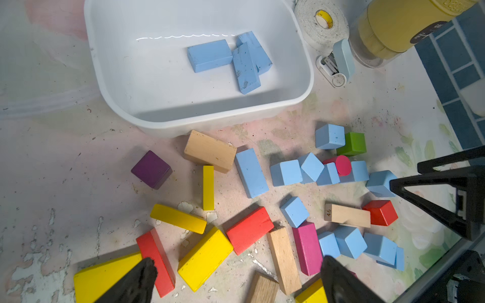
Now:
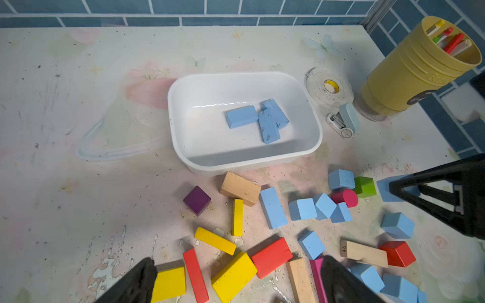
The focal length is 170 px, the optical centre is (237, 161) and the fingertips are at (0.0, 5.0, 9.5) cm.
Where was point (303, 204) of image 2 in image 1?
[287, 167]
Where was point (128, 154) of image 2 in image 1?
[44, 109]
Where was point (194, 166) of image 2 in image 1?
[144, 125]
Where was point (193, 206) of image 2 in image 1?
[147, 178]
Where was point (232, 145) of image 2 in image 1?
[198, 95]
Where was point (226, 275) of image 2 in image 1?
[195, 258]
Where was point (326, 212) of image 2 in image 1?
[313, 175]
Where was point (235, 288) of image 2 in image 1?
[206, 271]
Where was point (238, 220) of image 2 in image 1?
[208, 191]
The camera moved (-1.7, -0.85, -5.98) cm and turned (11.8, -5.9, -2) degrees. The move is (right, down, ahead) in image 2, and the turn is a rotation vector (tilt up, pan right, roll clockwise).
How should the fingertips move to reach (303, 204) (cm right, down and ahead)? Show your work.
Match in image 1: (287, 167)
Lens distortion: small
Without the rotation = (287, 167) rotated by (-11.8, 5.9, 2) degrees = (308, 206)
Parallax in x = 308 - 303 = 5 px, too small to triangulate
Estimated depth ≈ 27.7 cm
Right of the camera ≈ 10.8 cm
Down from the camera ≈ 6.5 cm
Offset = (right, down, depth) - fingertips = (10.8, 6.5, 27.7) - (0.0, 5.0, 9.5) = (10.8, 1.5, 18.2) cm
Between the fingers? no
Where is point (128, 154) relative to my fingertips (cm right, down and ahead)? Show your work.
Match in image 1: (44, 109)
Lens distortion: small
Without the rotation = (44, 109) rotated by (-11.8, 5.9, 2) degrees = (87, 143)
Parallax in x = 87 - 128 = -41 px
Pixels from centre = 87 - 237 = -150 px
Depth = (focal length × move right - pixels from centre × move ahead) / parallax = (170 × (-1.7) - (-150) × (-5.98)) / (-41) = (-289 - 897) / (-41) = -1186 / (-41) = 28.9 cm
Right of the camera ≈ -18.3 cm
Down from the camera ≈ -1.2 cm
Offset = (right, down, depth) - fingertips = (-18.3, -1.2, 28.9) - (0.0, 5.0, 9.5) = (-18.3, -6.2, 19.4) cm
Between the fingers? no
